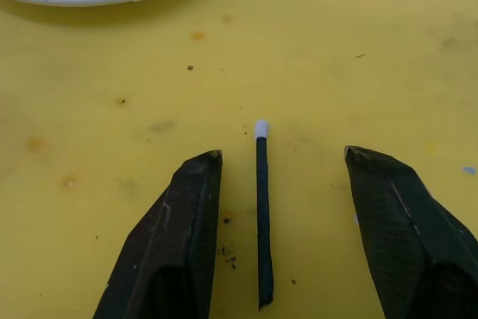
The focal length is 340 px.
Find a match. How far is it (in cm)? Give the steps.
Location: (262, 213)
Opposite edges: (262, 120), (266, 305)
Apparent span = sqrt((266 - 262)^2 + (305 - 120)^2) = 185 px
Real span: about 5.6 cm
Depth = focal length * real span / apparent span = 340 * 5.6 / 185 = 10.3 cm
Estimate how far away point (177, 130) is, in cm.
11.7
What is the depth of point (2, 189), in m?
0.099
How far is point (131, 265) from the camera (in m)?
0.061
